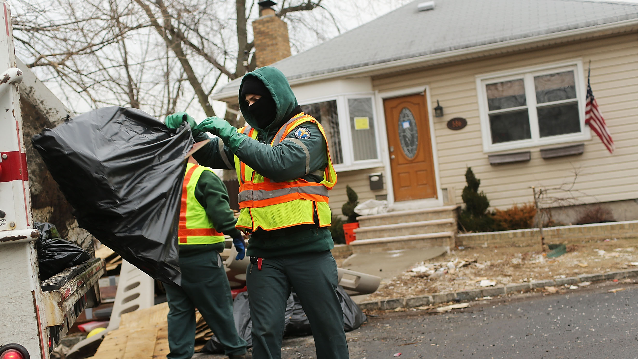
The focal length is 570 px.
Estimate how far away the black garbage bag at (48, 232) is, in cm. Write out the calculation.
Edge pixels: (34, 222), (60, 237)
True size ≈ 18.6 cm
Size in the image = √((60 - 34)² + (237 - 222)²) = 30 px
Distance = focal length × true size / size in the image = 570 × 18.6 / 30 = 353.4 cm
